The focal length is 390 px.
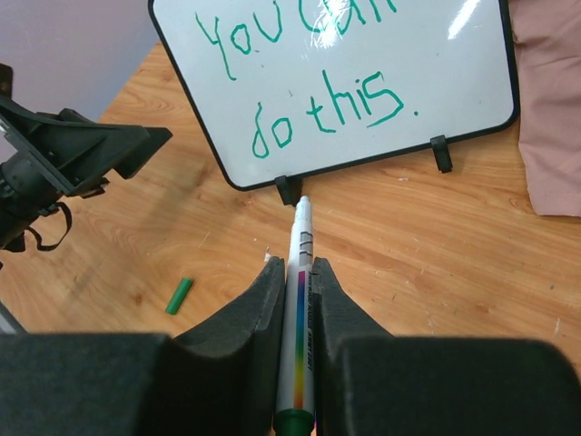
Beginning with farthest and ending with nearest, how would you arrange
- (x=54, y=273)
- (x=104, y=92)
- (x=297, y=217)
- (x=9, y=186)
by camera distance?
(x=104, y=92) → (x=54, y=273) → (x=9, y=186) → (x=297, y=217)

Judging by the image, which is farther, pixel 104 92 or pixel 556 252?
pixel 104 92

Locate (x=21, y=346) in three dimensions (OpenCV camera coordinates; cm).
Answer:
(-2.3, 1.1, 3.6)

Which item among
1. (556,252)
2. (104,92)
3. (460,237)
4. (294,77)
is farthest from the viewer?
(104,92)

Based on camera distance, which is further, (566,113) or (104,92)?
(104,92)

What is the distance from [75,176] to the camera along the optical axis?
0.362m

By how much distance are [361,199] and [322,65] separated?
132 millimetres

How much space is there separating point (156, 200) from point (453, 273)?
0.389m

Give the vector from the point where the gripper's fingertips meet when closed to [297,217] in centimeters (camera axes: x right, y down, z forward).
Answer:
(-0.1, -1.9, 3.1)

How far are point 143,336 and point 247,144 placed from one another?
0.385 m

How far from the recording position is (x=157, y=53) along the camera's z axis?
0.726 m

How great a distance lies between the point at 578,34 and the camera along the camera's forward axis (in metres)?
0.270

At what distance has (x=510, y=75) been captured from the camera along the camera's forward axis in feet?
0.982

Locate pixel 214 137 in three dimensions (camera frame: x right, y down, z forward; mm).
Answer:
(-79, -85, 420)

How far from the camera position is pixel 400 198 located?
0.370 m

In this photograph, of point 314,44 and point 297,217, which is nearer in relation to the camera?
point 297,217

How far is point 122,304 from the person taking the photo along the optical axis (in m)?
0.477

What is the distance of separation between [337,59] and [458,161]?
147 millimetres

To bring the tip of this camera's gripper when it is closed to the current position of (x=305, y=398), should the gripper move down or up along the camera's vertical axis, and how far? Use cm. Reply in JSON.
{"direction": "down", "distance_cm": 2.1}

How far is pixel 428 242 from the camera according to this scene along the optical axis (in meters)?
0.337

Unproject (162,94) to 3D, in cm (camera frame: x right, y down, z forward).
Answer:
(-20.7, -20.2, 65.1)

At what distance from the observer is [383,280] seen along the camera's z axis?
342 millimetres

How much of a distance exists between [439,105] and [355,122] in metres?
0.076

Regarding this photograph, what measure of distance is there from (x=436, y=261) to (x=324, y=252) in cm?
10.6

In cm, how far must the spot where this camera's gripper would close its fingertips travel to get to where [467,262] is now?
21.9

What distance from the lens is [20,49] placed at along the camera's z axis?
24.92 inches

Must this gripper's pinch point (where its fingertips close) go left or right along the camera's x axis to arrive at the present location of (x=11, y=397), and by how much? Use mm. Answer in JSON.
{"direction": "left", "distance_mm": 27}
